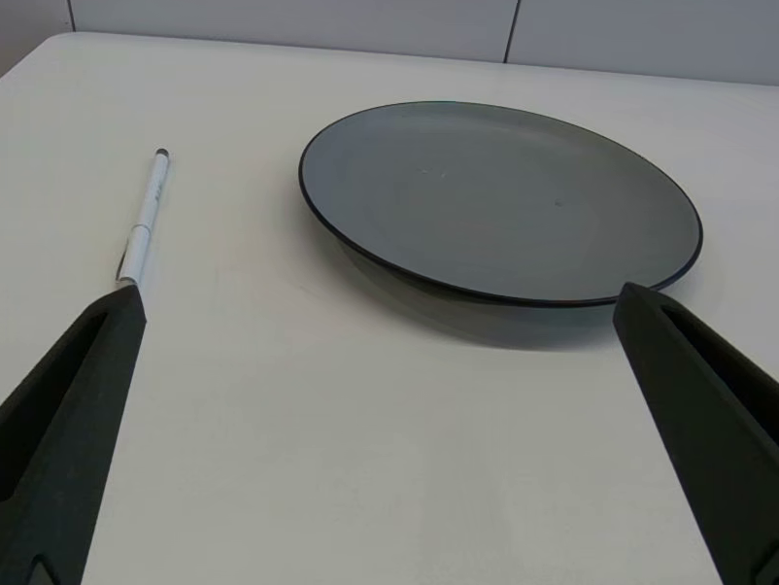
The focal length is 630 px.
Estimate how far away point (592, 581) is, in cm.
20.6
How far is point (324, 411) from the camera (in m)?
0.26
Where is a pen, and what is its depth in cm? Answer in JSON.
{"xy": [145, 216], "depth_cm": 34.5}
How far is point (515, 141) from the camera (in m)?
0.43
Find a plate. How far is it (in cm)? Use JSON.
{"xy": [498, 199], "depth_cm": 37.7}
